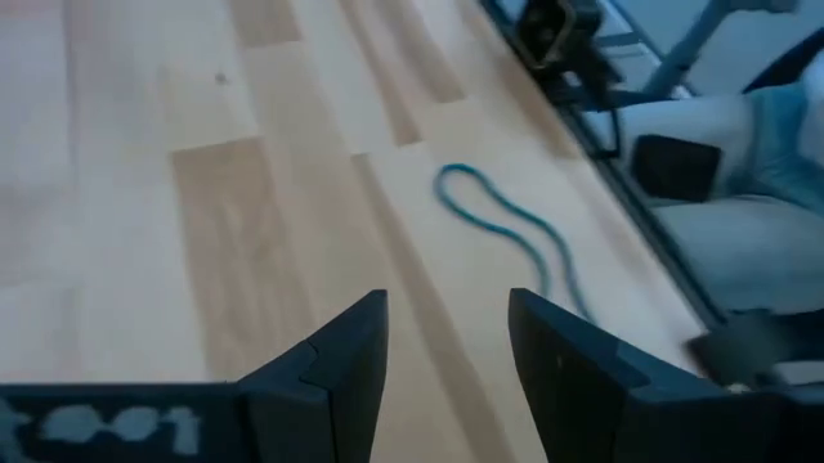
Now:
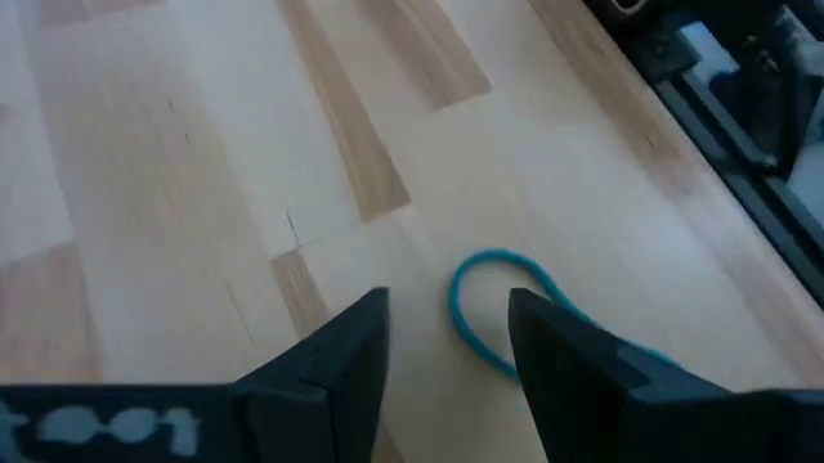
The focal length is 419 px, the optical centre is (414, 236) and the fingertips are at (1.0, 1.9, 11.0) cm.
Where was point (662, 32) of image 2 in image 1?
[561, 81]
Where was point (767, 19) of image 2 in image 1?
[603, 86]
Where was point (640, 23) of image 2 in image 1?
[547, 74]
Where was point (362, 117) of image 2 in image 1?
[399, 102]
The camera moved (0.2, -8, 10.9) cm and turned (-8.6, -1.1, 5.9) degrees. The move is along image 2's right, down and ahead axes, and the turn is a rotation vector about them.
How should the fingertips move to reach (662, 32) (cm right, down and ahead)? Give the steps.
Match in image 1: (561, 81)
Lens distortion: small
Corrected for the turn = (561, 81) rotated by (8.6, 1.1, -5.9) degrees = (560, -13)
Parallax in x = 560 - 662 = -102 px
Pixels from centre = 560 - 414 = 146 px
Depth = (focal length * move right - pixels from centre * move ahead) / parallax = (419 * 0.2 - 146 * 10.9) / (-102) = (83.8 - 1591.4) / (-102) = -1507.6 / (-102) = 14.8 cm
Right of the camera: about 8.9 cm
Down from the camera: about -7.3 cm
Offset = (right, down, depth) - fingertips = (8.9, -7.3, 14.8) - (1.0, 1.9, 11.0) = (7.9, -9.2, 3.8) cm
If I closed now, would that point be between the fingertips? no
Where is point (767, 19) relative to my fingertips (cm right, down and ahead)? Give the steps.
Match in image 1: (603, 86)
Lens distortion: small
Corrected for the turn = (603, 86) rotated by (8.6, 1.1, -5.9) degrees = (606, -13)
Parallax in x = 606 - 767 = -161 px
Pixels from centre = 606 - 414 = 192 px
Depth = (focal length * move right - pixels from centre * move ahead) / parallax = (419 * 0.2 - 192 * 10.9) / (-161) = (83.8 - 2092.8) / (-161) = -2009 / (-161) = 12.5 cm
Right of the camera: about 10.7 cm
Down from the camera: about -6.6 cm
Offset = (right, down, depth) - fingertips = (10.7, -6.6, 12.5) - (1.0, 1.9, 11.0) = (9.7, -8.5, 1.5) cm
If I closed now, would that point be between the fingertips? no
